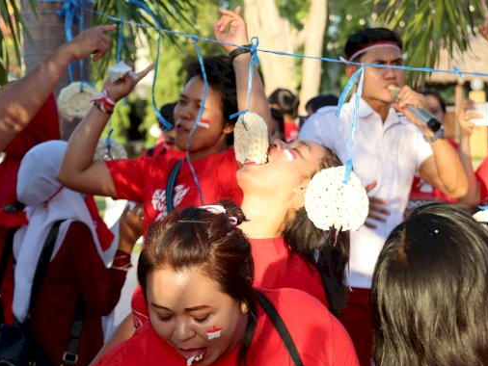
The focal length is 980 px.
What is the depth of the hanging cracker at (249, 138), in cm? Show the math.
Edge pixels: (249, 111), (251, 163)
True size ≈ 17.7 cm
Apparent size = √((251 − 249)² + (163 − 111)²) = 52 px
Distance = focal length × true size ÷ apparent size = 980 × 17.7 ÷ 52 = 333.6 cm
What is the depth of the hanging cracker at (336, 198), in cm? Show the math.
Edge pixels: (338, 165), (338, 231)
True size ≈ 20.4 cm
Apparent size = 231 − 165 = 66 px
Distance = focal length × true size ÷ apparent size = 980 × 20.4 ÷ 66 = 302.9 cm
